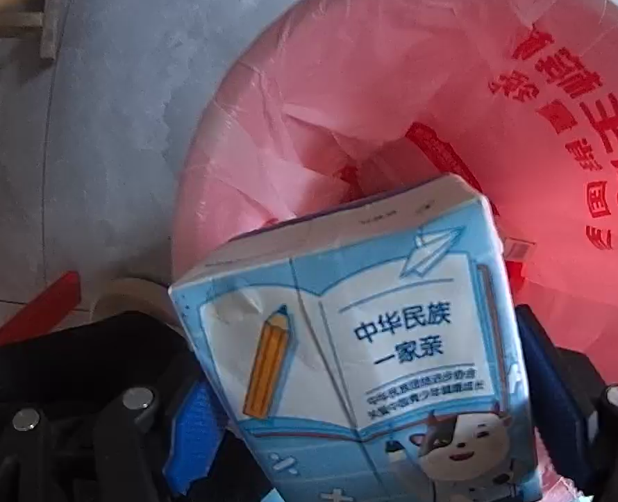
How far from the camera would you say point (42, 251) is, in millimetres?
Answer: 493
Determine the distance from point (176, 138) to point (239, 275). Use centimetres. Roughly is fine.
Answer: 42
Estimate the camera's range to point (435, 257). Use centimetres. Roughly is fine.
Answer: 7
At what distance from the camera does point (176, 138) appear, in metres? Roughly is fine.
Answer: 0.46
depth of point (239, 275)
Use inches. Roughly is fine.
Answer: 3
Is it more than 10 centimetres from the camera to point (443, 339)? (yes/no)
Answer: no
